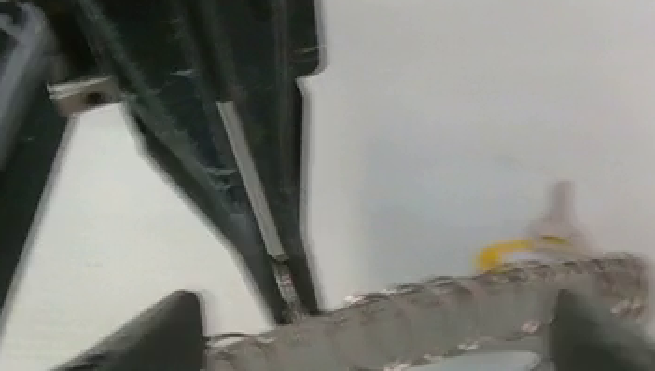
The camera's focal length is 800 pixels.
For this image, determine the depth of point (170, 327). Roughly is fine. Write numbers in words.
thirteen centimetres
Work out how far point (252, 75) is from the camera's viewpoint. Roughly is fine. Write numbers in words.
nineteen centimetres
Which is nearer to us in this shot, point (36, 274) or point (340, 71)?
point (36, 274)
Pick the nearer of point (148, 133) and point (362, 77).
point (148, 133)
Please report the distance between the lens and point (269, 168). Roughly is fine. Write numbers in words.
nineteen centimetres
